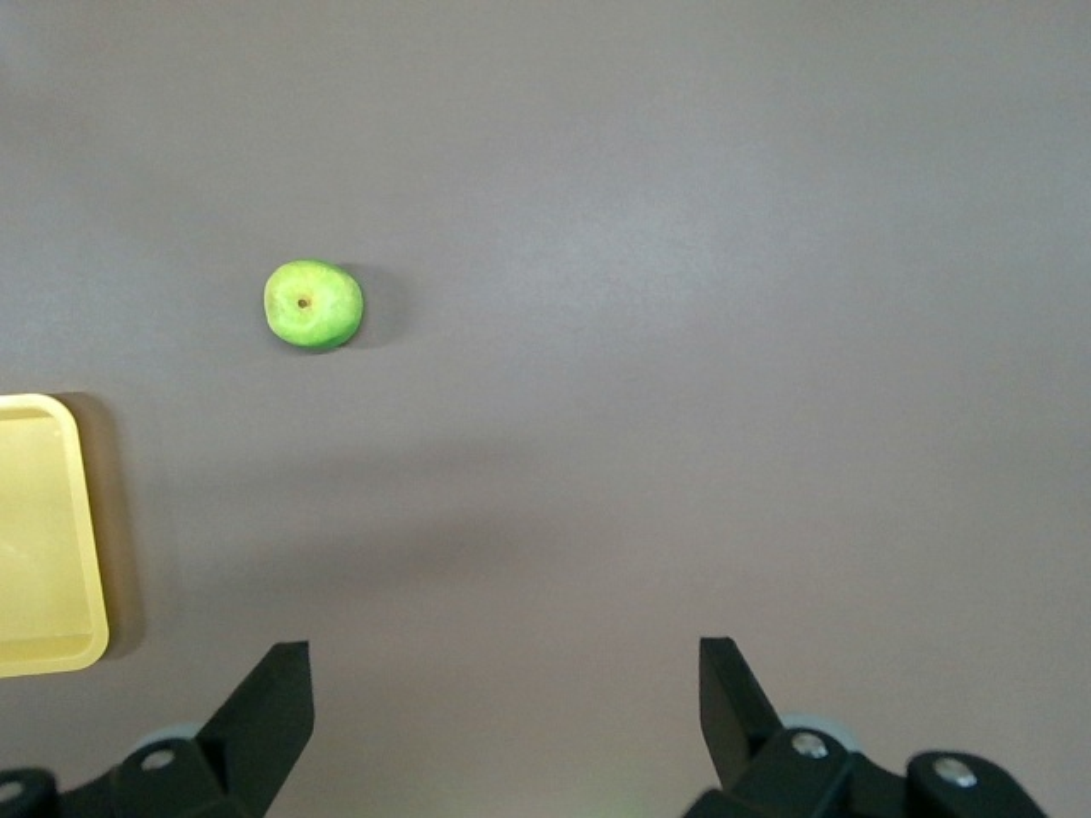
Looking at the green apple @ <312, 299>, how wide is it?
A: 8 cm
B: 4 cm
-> A
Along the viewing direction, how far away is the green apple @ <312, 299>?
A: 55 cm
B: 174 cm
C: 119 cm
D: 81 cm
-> A
